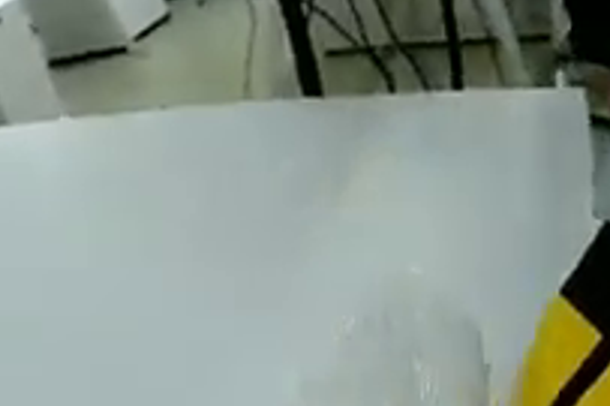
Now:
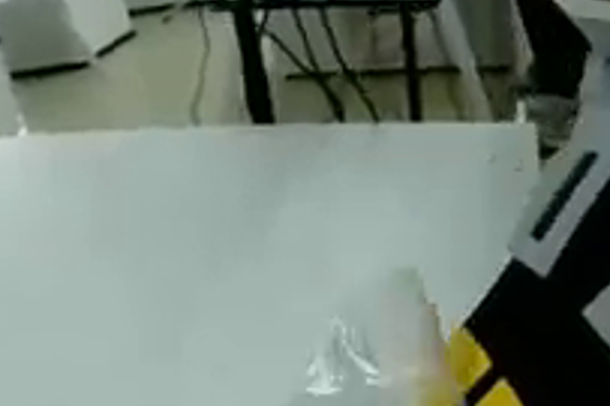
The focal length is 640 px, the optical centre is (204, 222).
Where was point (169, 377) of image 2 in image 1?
[237, 351]
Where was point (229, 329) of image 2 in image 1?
[295, 301]
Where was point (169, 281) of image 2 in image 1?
[231, 256]
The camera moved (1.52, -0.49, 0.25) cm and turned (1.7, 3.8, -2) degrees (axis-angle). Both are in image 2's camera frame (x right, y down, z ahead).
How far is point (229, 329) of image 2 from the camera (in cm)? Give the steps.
In image 1: (295, 301)
Lens distortion: small
With the camera's turn undone = (295, 301) rotated by (-1.7, -3.8, 2) degrees = (249, 322)
Shift in x = 249 − 229 = 20 px
Pixels from centre = 249 − 204 = 45 px
Depth = (focal length × move right − pixels from centre × move ahead) ÷ shift = (640 × 1.52 − 45 × 0.25) ÷ 20 = (972.8 − 11.25) ÷ 20 = 961.55 ÷ 20 = 48.1 cm
